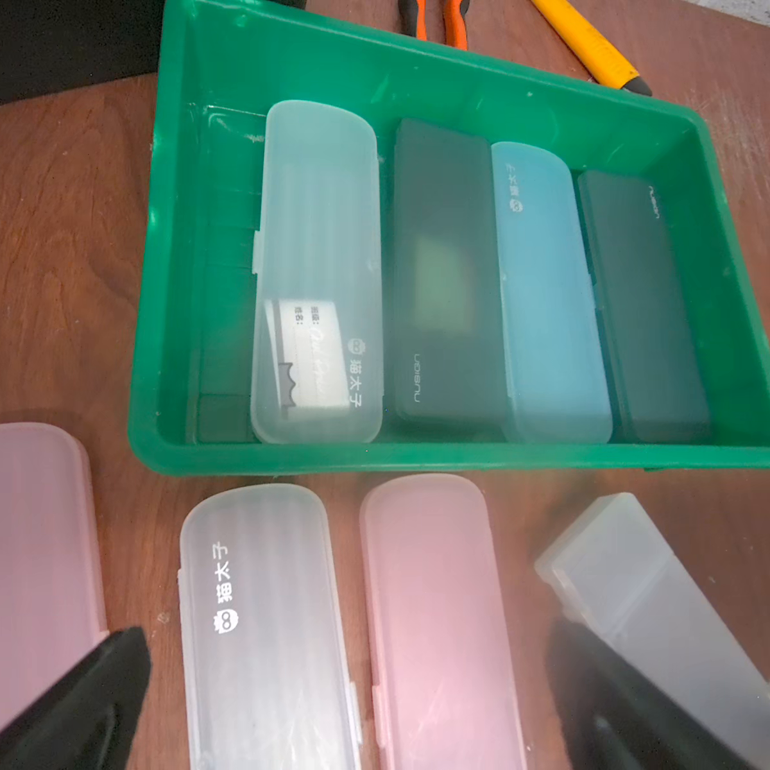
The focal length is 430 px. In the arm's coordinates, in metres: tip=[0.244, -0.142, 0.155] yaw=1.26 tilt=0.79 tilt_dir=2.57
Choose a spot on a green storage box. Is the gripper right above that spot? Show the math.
Green storage box: pixel (247, 54)
Going straight down, the gripper lands at: (287, 582)
Error right in the image ≈ -0.038 m
Error up in the image ≈ 0.281 m
Image right, in the arm's axes = (cos(yaw), sin(yaw)) = (cos(1.26), sin(1.26)) = (0.306, 0.952)
Image up, in the arm's axes = (-sin(yaw), cos(yaw)) = (-0.952, 0.306)
Move = error right · image right + error up · image up = -0.038 · (0.306, 0.952) + 0.281 · (-0.952, 0.306) = (-0.279, 0.050) m
Target = tip + move = (0.244, -0.142) + (-0.279, 0.050) = (-0.035, -0.092) m
Length of the move = √((-0.279)² + 0.050²) = 0.283 m
Lined up (within 0.02 m)? 0.283 ≥ 0.02, so no
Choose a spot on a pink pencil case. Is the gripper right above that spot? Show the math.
Pink pencil case: pixel (444, 672)
Going straight down, the gripper lands at: (287, 582)
Error right in the image ≈ 0.085 m
Error up in the image ≈ -0.044 m
Image right, in the arm's axes = (cos(yaw), sin(yaw)) = (cos(1.26), sin(1.26)) = (0.306, 0.952)
Image up, in the arm's axes = (-sin(yaw), cos(yaw)) = (-0.952, 0.306)
Move = error right · image right + error up · image up = 0.085 · (0.306, 0.952) + (-0.044) · (-0.952, 0.306) = (0.068, 0.067) m
Target = tip + move = (0.244, -0.142) + (0.068, 0.067) = (0.312, -0.075) m
Length of the move = √(0.068² + 0.067²) = 0.095 m
Lined up (within 0.02 m)? 0.095 ≥ 0.02, so no
